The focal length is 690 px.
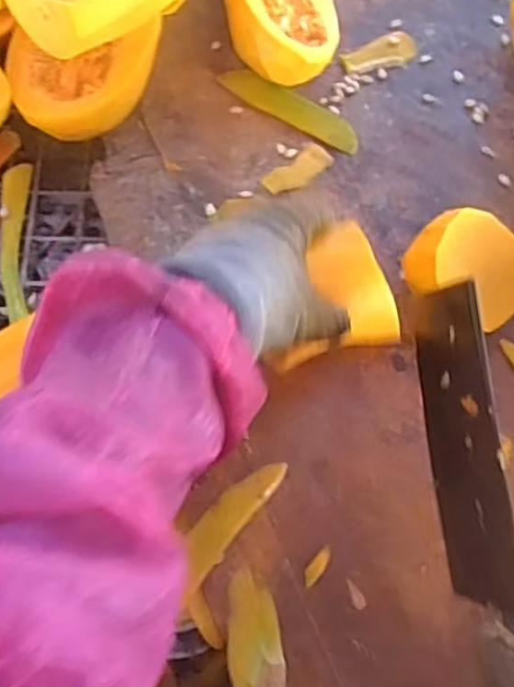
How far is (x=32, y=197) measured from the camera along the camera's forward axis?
21.16 inches

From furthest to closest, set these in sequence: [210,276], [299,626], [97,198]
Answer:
[97,198] > [299,626] > [210,276]

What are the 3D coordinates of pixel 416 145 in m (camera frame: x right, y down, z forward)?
(0.133, -0.166, 0.582)

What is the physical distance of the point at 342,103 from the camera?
59.2cm

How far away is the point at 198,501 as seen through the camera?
0.440 metres

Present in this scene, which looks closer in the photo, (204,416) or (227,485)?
(204,416)

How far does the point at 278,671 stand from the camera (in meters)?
0.405

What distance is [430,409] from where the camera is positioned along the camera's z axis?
396 mm

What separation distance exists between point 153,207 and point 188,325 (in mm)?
243

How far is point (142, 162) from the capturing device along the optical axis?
0.545 metres

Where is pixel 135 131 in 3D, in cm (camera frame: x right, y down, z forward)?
(-9.9, -17.3, 55.7)

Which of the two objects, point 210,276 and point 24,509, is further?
point 210,276

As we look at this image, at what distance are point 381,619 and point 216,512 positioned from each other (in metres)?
0.119

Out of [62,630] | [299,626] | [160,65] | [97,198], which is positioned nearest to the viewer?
[62,630]

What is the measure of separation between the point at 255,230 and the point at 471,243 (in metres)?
0.166

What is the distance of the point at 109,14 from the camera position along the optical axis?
48.5cm

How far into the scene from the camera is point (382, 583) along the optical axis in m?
0.434

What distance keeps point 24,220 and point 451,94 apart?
381 millimetres

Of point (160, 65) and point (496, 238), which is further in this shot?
point (160, 65)

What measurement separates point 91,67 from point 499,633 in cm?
47.0

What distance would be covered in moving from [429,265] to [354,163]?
13.6 cm

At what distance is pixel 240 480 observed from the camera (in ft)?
1.475

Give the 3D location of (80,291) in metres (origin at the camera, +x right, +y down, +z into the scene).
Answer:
(-0.086, -0.025, 0.332)
